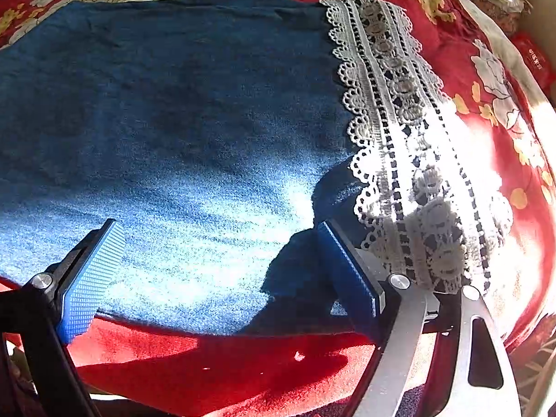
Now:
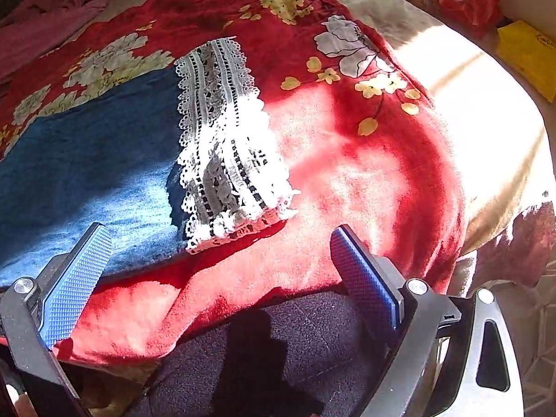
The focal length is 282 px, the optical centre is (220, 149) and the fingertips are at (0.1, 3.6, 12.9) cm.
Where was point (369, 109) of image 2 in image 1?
[522, 179]
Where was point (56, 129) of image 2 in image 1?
[101, 25]
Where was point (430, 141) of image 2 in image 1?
[555, 239]
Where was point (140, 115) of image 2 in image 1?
[265, 51]
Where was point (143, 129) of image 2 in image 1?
[274, 79]
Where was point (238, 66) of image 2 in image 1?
[414, 51]
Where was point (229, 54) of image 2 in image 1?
[403, 30]
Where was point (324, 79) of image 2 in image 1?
[488, 118]
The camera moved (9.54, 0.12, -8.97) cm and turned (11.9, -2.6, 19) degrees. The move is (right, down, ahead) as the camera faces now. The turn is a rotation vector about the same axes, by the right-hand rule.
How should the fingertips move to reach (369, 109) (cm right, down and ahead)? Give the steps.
Same point in image 1: (522, 179)
Lens distortion: too large to triangulate
Estimated depth ≈ 18.4 cm
Right of the camera ≈ 10.9 cm
Down from the camera ≈ -2.9 cm
Offset = (right, down, depth) - fingertips = (10.9, -2.9, 18.4) - (0.1, 3.6, 12.9) = (10.8, -6.5, 5.5) cm
Would closing now pinch that exact spot? no
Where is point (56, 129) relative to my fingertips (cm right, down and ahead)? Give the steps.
Same point in image 1: (101, 25)
Lens distortion: too large to triangulate
Estimated depth ≈ 30.0 cm
Right of the camera ≈ -19.8 cm
Down from the camera ≈ -2.4 cm
Offset = (right, down, depth) - fingertips = (-19.8, -2.4, 30.0) - (0.1, 3.6, 12.9) = (-19.9, -6.0, 17.1) cm
Would closing now pinch that exact spot? no
